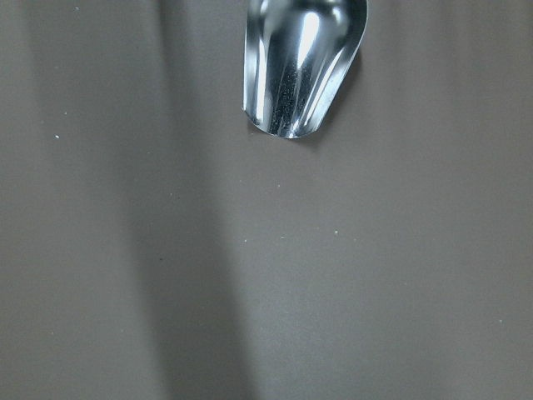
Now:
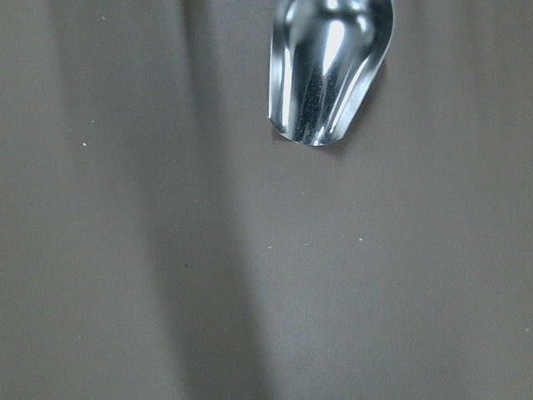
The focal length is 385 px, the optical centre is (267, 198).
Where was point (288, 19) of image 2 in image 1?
[262, 10]
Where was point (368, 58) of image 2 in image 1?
[342, 50]
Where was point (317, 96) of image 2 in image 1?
[293, 88]
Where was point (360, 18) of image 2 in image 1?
[335, 10]
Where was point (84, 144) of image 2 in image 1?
[57, 137]
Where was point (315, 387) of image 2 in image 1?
[291, 380]
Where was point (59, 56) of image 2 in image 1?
[31, 46]
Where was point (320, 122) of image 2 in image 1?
[295, 115]
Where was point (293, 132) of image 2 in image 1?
[269, 125]
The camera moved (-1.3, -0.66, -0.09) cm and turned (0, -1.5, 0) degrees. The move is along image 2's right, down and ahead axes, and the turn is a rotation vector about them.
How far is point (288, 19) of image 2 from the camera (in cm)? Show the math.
Same point in image 1: (262, 10)
Lens distortion: small
Corrected for the turn = (262, 10) rotated by (0, 1.5, 0) degrees = (272, 10)
Shift in x = 272 - 288 = -16 px
Pixels from centre = 272 - 267 = 5 px
Depth = (focal length × move right - pixels from centre × move ahead) / shift = (385 × (-1.3) - 5 × (-0.09)) / (-16) = (-500.5 - (-0.45)) / (-16) = -500.05 / (-16) = 31.3 cm
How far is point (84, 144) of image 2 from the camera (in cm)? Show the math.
Same point in image 1: (57, 137)
Lens distortion: small
Corrected for the turn = (57, 137) rotated by (0, 1.5, 0) degrees = (70, 138)
Shift in x = 70 - 84 = -14 px
Pixels from centre = 70 - 267 = -197 px
Depth = (focal length × move right - pixels from centre × move ahead) / shift = (385 × (-1.3) - (-197) × (-0.09)) / (-14) = (-500.5 - 17.73) / (-14) = -518.23 / (-14) = 37.0 cm
